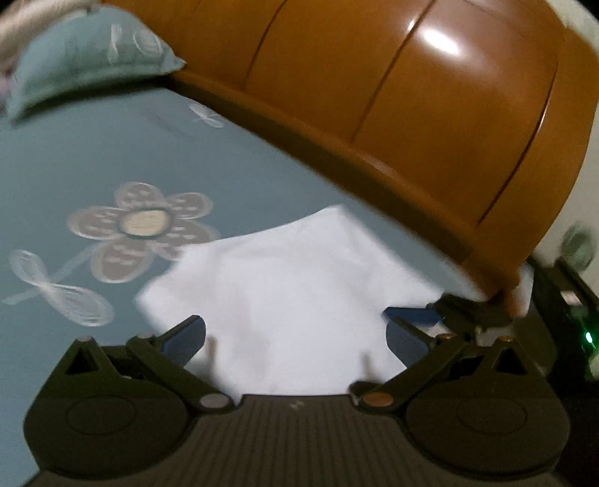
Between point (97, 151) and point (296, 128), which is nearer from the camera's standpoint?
point (97, 151)

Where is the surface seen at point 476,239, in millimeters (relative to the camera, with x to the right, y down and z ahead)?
(291, -22, 379)

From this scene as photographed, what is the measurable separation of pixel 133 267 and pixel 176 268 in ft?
0.156

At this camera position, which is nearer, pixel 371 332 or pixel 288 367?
pixel 288 367

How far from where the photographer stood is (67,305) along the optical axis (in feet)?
0.514

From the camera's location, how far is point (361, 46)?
362mm

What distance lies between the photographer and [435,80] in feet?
1.096

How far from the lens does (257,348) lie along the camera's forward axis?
180mm

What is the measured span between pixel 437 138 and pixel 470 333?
322 millimetres

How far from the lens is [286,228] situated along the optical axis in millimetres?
278

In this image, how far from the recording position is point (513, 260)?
1.173 ft

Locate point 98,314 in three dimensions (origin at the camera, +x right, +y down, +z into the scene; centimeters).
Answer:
(-15.0, 4.7, 16.5)

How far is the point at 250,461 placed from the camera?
0.130ft

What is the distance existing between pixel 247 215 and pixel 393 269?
17.2cm

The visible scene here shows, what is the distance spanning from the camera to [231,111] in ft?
1.620

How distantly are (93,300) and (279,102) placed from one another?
1.458 ft

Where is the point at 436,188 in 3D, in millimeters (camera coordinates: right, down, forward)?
(222, -103, 391)

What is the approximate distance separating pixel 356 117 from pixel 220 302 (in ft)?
1.220

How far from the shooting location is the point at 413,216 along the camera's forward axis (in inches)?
16.28

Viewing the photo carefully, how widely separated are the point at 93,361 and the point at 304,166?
1.461 ft

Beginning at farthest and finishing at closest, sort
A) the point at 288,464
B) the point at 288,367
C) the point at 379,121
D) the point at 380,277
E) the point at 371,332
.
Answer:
the point at 379,121, the point at 380,277, the point at 371,332, the point at 288,367, the point at 288,464

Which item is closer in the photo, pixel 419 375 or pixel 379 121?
pixel 419 375

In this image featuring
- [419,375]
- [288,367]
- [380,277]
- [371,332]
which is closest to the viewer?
[419,375]
